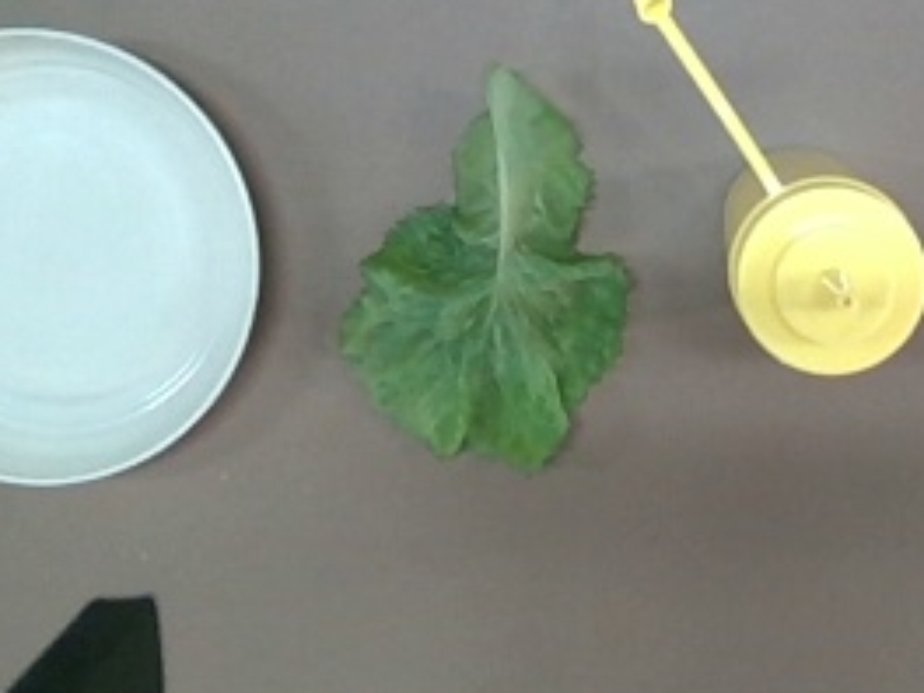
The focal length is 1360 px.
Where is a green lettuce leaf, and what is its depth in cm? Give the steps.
Position in the image: (481, 327)
Edge pixels: (411, 430), (586, 168)
Span in pixels = sqrt((586 - 411)^2 + (430 - 168)^2) = 315 px
Actual span: about 14.0 cm
Depth = focal length * actual span / span in pixels = 1360 * 14.0 / 315 = 60.4 cm
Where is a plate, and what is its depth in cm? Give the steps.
Position in the image: (29, 211)
Edge pixels: (33, 29), (33, 484)
Span in pixels = 484 - 29 = 455 px
Actual span: about 19.9 cm
Depth = focal length * actual span / span in pixels = 1360 * 19.9 / 455 = 59.5 cm
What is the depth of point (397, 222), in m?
0.600
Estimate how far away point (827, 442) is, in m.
0.602
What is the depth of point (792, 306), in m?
0.430
